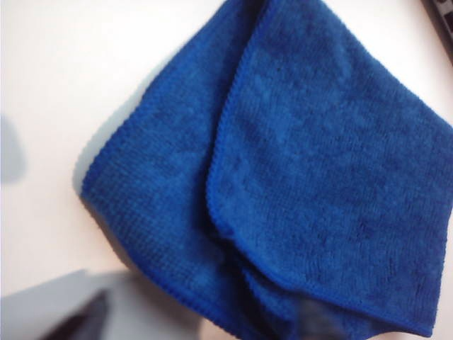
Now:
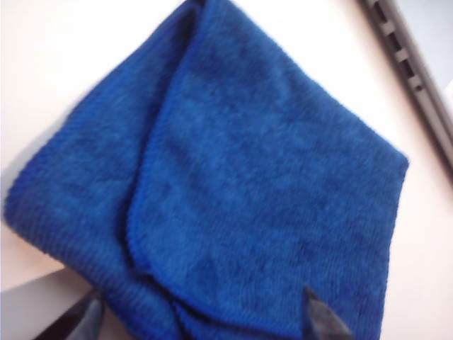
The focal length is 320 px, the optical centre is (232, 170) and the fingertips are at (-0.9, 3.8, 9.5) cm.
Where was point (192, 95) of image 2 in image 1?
[261, 71]
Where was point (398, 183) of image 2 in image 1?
out of view
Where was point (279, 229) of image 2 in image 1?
[339, 206]
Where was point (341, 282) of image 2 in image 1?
[400, 260]
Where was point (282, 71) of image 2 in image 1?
[345, 48]
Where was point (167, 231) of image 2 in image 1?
[239, 202]
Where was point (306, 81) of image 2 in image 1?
[368, 58]
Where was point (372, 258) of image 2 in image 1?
[430, 239]
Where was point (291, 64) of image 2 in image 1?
[353, 42]
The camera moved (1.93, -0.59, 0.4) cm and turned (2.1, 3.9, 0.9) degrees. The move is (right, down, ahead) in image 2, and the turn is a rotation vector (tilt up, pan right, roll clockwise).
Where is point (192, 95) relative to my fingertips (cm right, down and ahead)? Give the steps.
Same point in image 1: (261, 71)
Lens distortion: small
Corrected for the turn = (261, 71) rotated by (-2.1, -3.9, -0.9) degrees = (238, 84)
Shift in x = 238 − 192 = 46 px
Pixels from centre = 238 − 232 = 6 px
Depth = (focal length × move right − pixels from centre × move ahead) / shift = (320 × 1.93 − 6 × 0.4) / 46 = (617.6 − 2.4) / 46 = 615.2 / 46 = 13.4 cm
Right of the camera = (x − centre x) × depth / focal length = (192 − 232) × 13.4 / 320 = -1.7 cm
Down from the camera = (y − centre y) × depth / focal length = (95 − 170) × 13.4 / 320 = -3.1 cm
From the fingertips = (right, down, depth) − fingertips = (-1.7, -3.1, 13.4) − (-0.9, 3.8, 9.5) = (-0.8, -6.9, 3.9) cm
Between the fingers? no
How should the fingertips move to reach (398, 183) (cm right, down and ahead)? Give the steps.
Same point in image 1: out of view, so can't triangulate
Depth ≈ 19.2 cm
Right of the camera = (x − centre x) × depth / focal length = (398 − 232) × 19.2 / 320 = 10.0 cm
Down from the camera = (y − centre y) × depth / focal length = (183 − 170) × 19.2 / 320 = 0.8 cm
From the fingertips = (right, down, depth) − fingertips = (10.0, 0.8, 19.2) − (-0.9, 3.8, 9.5) = (10.9, -3.0, 9.7) cm
Between the fingers? no
